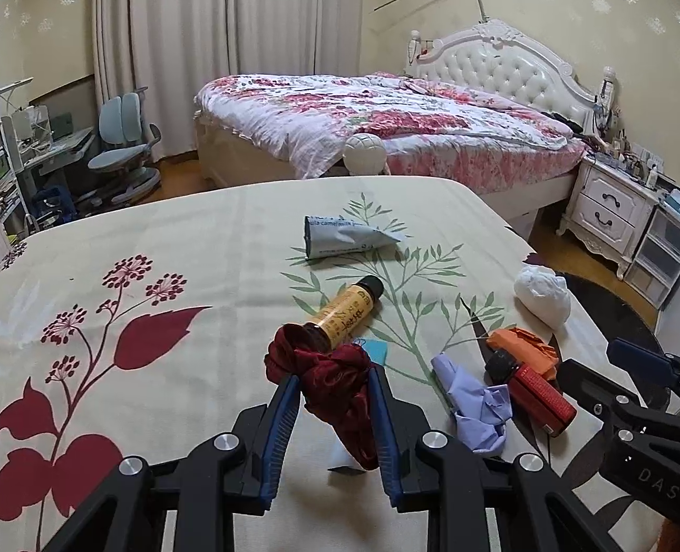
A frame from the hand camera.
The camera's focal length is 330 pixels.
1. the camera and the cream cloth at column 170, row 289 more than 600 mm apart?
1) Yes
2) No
2)
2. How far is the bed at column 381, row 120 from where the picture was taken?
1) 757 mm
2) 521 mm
1)
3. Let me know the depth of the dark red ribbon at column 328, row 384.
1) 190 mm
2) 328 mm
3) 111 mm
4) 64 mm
3)
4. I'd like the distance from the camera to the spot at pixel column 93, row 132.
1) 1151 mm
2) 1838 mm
2)
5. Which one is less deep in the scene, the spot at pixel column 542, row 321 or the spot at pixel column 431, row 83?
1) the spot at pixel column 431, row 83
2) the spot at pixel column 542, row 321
2)
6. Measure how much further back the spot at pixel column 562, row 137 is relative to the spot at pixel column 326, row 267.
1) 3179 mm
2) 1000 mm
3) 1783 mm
2)
